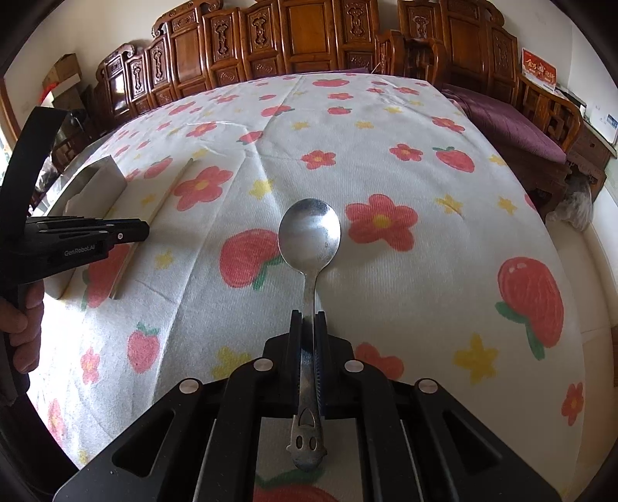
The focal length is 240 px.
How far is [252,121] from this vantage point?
12.05 inches

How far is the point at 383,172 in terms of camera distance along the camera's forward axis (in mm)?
202

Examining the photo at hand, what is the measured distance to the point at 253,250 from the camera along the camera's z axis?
166 mm

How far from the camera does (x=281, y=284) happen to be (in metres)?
0.148

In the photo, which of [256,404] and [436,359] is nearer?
[256,404]

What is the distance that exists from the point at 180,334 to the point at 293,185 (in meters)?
0.150

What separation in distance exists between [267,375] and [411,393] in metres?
0.050

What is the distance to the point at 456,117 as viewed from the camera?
0.931 ft

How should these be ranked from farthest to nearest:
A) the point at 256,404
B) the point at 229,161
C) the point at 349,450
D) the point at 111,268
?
the point at 229,161
the point at 111,268
the point at 349,450
the point at 256,404

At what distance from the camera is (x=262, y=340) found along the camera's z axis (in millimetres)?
129

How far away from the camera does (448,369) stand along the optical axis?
0.347 feet

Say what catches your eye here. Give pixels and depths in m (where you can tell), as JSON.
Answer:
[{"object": "metal spoon", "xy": [309, 236], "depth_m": 0.154}, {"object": "chopstick", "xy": [172, 186], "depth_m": 0.234}, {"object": "purple-cushioned bench", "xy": [514, 124]}]

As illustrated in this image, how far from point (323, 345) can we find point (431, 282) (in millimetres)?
87

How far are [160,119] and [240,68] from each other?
815 mm

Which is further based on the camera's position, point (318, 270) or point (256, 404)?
point (318, 270)

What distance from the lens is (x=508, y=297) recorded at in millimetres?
121

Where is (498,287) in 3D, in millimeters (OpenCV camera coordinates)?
(134, 19, 127)

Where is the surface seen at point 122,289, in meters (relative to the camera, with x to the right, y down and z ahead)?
(-0.161, 0.025, 0.160)
